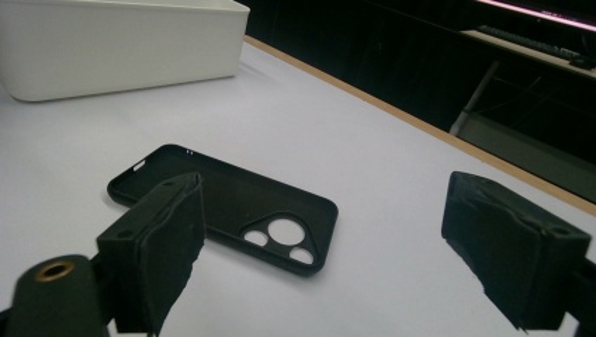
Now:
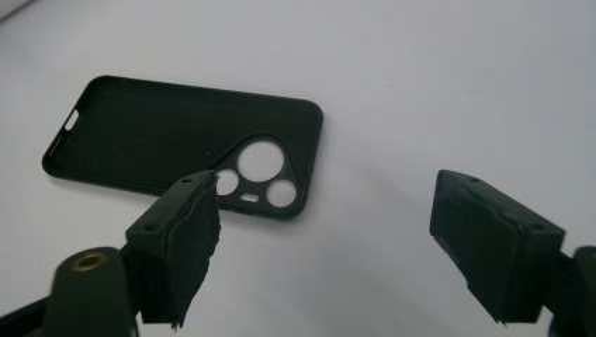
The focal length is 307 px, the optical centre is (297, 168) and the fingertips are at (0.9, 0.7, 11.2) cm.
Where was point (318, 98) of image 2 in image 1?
[334, 202]
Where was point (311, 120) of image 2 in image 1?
[329, 213]
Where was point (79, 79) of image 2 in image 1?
[157, 141]
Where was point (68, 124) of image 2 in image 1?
[136, 167]
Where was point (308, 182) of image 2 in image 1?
[325, 254]
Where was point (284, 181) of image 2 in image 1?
[304, 250]
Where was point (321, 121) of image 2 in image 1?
[336, 216]
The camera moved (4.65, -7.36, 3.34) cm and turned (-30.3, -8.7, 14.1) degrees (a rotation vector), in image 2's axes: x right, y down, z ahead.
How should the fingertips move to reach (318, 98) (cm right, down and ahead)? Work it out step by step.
In image 1: (334, 202)
Lens distortion: small
Corrected for the turn = (334, 202) rotated by (30.3, 8.7, -14.1) degrees = (375, 13)
Disparity in y = 13 - 98 = -85 px
Pixels from centre = 13 - 168 = -155 px
Depth = (focal length * move down - pixels from centre * move ahead) / disparity = (307 * (-7.36) - (-155) * 3.34) / (-85) = (-2259.52 - (-517.7)) / (-85) = -1741.82 / (-85) = 20.5 cm
Right of the camera = (x - centre x) * depth / focal length = (318 - 297) * 20.5 / 307 = 1.4 cm
Down from the camera = (y - centre y) * depth / focal length = (98 - 168) * 20.5 / 307 = -4.7 cm
From the fingertips = (right, down, depth) - fingertips = (1.4, -4.7, 20.5) - (0.9, 0.7, 11.2) = (0.5, -5.4, 9.3) cm
Between the fingers? no
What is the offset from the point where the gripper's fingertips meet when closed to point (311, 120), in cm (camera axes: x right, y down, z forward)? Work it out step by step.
In image 1: (329, 213)
Lens distortion: small
Corrected for the turn = (329, 213) rotated by (30.3, 8.7, -14.1) degrees = (372, 27)
Disparity in y = 27 - 120 = -93 px
Pixels from centre = 27 - 168 = -141 px
Depth = (focal length * move down - pixels from centre * move ahead) / disparity = (307 * (-7.36) - (-141) * 3.34) / (-93) = (-2259.52 - (-470.94)) / (-93) = -1788.58 / (-93) = 19.2 cm
Right of the camera = (x - centre x) * depth / focal length = (311 - 297) * 19.2 / 307 = 0.9 cm
Down from the camera = (y - centre y) * depth / focal length = (120 - 168) * 19.2 / 307 = -3.0 cm
From the fingertips = (right, down, depth) - fingertips = (0.9, -3.0, 19.2) - (0.9, 0.7, 11.2) = (0.0, -3.7, 8.0) cm
Between the fingers? no
